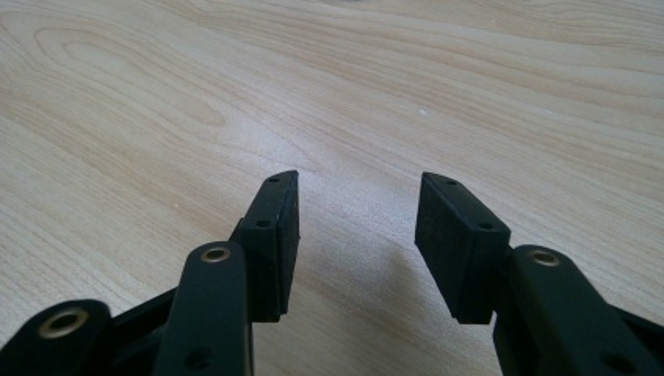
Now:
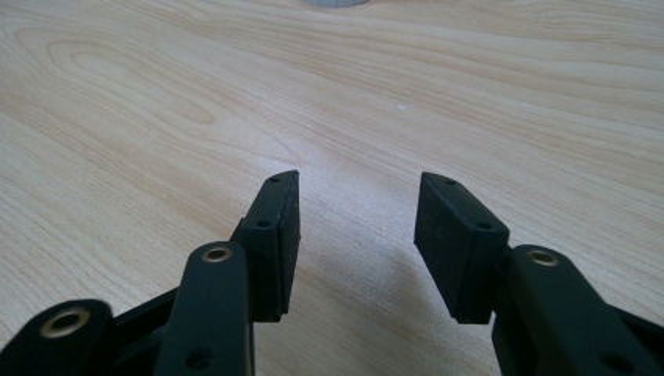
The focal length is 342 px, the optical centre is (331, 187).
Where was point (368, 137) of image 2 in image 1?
[390, 143]
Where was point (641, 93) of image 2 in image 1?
[663, 102]
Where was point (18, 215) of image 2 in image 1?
[14, 225]
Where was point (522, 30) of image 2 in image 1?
[542, 32]
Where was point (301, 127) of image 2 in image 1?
[319, 132]
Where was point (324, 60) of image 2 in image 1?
[340, 58]
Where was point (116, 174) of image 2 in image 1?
[122, 181]
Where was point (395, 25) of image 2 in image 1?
[412, 22]
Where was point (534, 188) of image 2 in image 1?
[561, 201]
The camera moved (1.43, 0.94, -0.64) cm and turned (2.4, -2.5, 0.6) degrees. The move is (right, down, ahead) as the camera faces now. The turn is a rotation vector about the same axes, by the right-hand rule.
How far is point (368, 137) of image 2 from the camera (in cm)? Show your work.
In image 1: (390, 143)
Lens distortion: small
With the camera's turn undone = (390, 143) rotated by (-2.4, 2.5, -0.6) degrees = (405, 156)
Shift in x = 405 - 368 = 37 px
Pixels from centre = 405 - 331 = 74 px
Depth = (focal length * move right - pixels from centre * move ahead) / shift = (342 * 1.43 - 74 * (-0.64)) / 37 = (489.06 - (-47.36)) / 37 = 536.42 / 37 = 14.5 cm
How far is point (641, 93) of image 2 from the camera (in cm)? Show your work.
In image 1: (663, 102)
Lens distortion: small
With the camera's turn undone = (663, 102) rotated by (-2.4, 2.5, -0.6) degrees = (689, 110)
Shift in x = 689 - 641 = 48 px
Pixels from centre = 689 - 331 = 358 px
Depth = (focal length * move right - pixels from centre * move ahead) / shift = (342 * 1.43 - 358 * (-0.64)) / 48 = (489.06 - (-229.12)) / 48 = 718.18 / 48 = 15.0 cm
